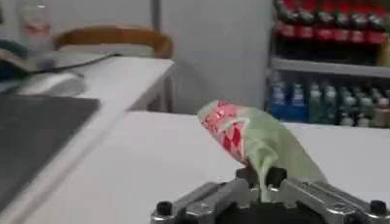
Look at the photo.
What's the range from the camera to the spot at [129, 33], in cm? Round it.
167

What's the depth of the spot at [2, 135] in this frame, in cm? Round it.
55

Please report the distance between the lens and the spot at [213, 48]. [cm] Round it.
190

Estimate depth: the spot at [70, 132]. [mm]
568

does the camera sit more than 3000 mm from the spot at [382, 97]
no

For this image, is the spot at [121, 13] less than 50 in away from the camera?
no

